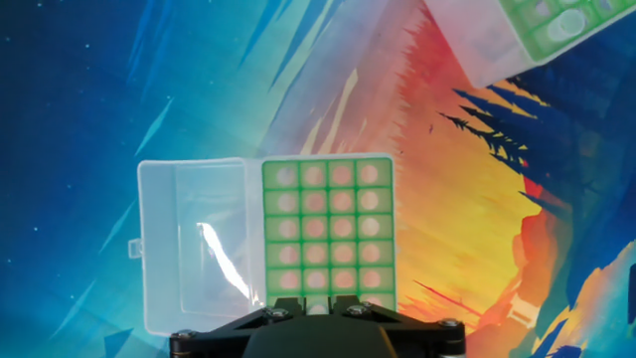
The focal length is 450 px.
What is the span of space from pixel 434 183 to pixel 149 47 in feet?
0.963

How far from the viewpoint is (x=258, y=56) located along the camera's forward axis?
416 millimetres

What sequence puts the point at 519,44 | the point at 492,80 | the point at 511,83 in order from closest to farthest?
the point at 519,44 → the point at 492,80 → the point at 511,83

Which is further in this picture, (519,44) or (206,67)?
(206,67)

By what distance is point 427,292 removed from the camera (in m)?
0.425

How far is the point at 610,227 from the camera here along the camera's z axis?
1.377 feet

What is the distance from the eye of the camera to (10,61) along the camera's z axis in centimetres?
42.0

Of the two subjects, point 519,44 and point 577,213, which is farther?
point 577,213

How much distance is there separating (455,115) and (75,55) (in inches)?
14.09

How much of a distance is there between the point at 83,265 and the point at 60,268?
2.3 centimetres

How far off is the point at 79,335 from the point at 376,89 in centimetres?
36.4

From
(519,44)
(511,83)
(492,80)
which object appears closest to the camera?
(519,44)

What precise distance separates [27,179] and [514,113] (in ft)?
1.508

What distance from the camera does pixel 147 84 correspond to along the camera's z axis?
419 millimetres

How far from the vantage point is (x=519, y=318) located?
0.425m

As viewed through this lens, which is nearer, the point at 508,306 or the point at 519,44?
the point at 519,44

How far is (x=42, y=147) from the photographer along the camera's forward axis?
424 millimetres

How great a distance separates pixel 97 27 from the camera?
1.369 ft

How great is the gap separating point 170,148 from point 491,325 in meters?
0.345

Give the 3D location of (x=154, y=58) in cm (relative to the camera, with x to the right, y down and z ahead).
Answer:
(-15.5, -11.8, 41.8)

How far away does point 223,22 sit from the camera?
1.362ft

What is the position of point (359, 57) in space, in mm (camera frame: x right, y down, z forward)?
(34, -118, 415)

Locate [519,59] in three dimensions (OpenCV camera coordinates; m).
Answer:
(0.133, -0.085, 0.304)
